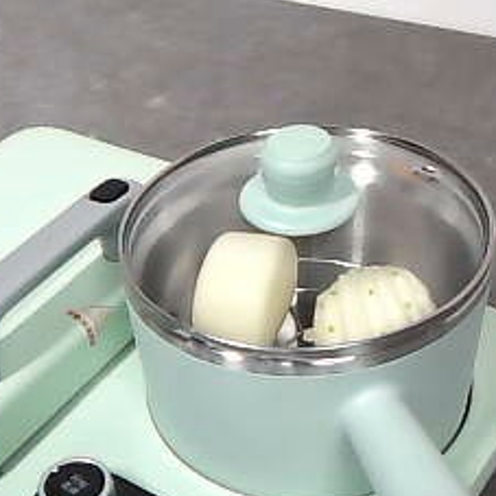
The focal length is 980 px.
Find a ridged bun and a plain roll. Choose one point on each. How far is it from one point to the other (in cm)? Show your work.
Ridged bun: at (381, 309), depth ≈ 41.5 cm
Plain roll: at (245, 287), depth ≈ 43.5 cm
Difference in the image plane ≈ 5.6 cm
Depth difference = 43.5 - 41.5 = 2.0 cm
Straight-line distance = sqrt(difference in the image plane^2 + depth difference^2) = sqrt(5.6^2 + 2.0^2) = 5.9 cm
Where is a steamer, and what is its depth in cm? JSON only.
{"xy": [306, 328], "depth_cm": 45.2}
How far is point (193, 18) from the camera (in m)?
0.91
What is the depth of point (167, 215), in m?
0.45
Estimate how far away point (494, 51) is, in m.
0.80
